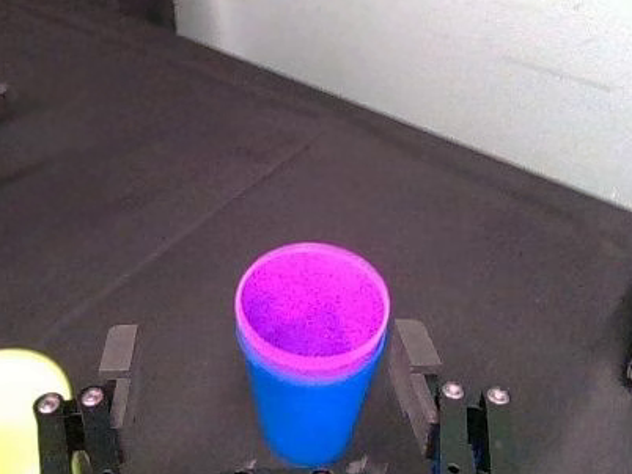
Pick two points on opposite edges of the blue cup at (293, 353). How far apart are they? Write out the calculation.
Actual span ≈ 5.7 cm
Opposite edges: (242, 347), (379, 363)
Span in the image = √((379 − 242)² + (363 − 347)²) = 138 px
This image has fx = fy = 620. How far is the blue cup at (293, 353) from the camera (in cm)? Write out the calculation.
Distance from the camera = focal length × actual span ÷ span in the image = 620 × 5.7 ÷ 138 = 25.6 cm
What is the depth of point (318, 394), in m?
0.247
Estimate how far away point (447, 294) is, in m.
0.378
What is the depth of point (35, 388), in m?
0.251
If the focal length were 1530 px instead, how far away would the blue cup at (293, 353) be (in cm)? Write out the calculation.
Distance from the camera = focal length × actual span ÷ span in the image = 1530 × 5.7 ÷ 138 = 63.2 cm
